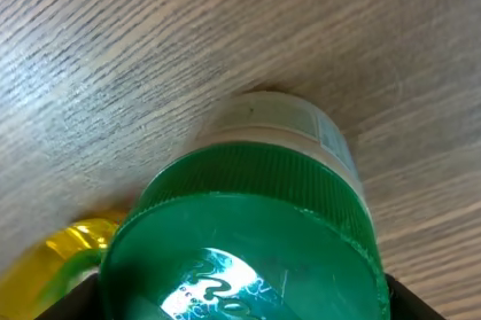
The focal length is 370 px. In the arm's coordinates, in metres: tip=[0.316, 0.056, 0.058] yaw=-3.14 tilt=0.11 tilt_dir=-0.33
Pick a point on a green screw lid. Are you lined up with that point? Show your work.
Green screw lid: pixel (242, 254)
Going straight down, the gripper lands at: (243, 293)
Offset right in the image: about 0.002 m
Offset up in the image: about 0.021 m
Image right, in the arm's axes = (cos(yaw), sin(yaw)) = (cos(-3.14), sin(-3.14)) = (-1.000, -0.002)
Image up, in the arm's axes = (-sin(yaw), cos(yaw)) = (0.002, -1.000)
Move = offset right * image right + offset up * image up = 0.002 * (-1.000, -0.002) + 0.021 * (0.002, -1.000) = (-0.002, -0.021) m
Target = tip + move = (0.316, 0.056) + (-0.002, -0.021) = (0.314, 0.035) m
Distance to move = sqrt((-0.002)^2 + (-0.021)^2) = 0.021 m
Lined up (within 0.02 m)? 0.021 >= 0.02, so no
